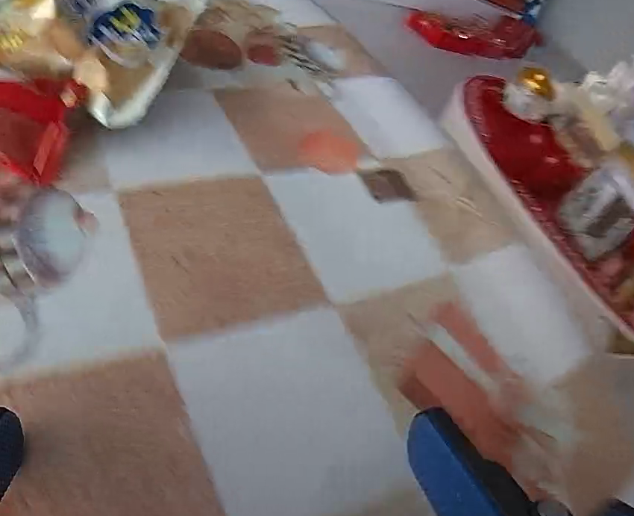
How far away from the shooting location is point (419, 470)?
107 mm

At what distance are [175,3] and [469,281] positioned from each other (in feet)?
0.646

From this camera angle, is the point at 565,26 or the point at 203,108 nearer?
the point at 203,108

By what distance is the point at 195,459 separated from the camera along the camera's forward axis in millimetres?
115

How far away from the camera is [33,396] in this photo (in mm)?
105

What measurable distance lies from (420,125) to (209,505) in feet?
0.740

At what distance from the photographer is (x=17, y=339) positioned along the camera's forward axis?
0.113 meters

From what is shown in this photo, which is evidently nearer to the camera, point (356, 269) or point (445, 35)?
point (356, 269)

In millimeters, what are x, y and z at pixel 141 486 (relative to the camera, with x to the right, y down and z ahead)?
(-44, 61, 104)

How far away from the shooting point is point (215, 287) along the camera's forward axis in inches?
5.96

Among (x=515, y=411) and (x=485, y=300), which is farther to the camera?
(x=485, y=300)

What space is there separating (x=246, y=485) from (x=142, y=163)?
0.129 meters

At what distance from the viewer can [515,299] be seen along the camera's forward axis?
0.659 ft

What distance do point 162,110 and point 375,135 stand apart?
0.109 m

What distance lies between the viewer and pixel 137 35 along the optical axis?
0.181 metres

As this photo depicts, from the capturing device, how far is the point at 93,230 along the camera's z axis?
0.146 metres

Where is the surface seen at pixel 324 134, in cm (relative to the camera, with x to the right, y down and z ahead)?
(0.5, -6.2, 22.5)

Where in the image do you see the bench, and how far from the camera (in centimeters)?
[241, 250], 16.5 centimeters
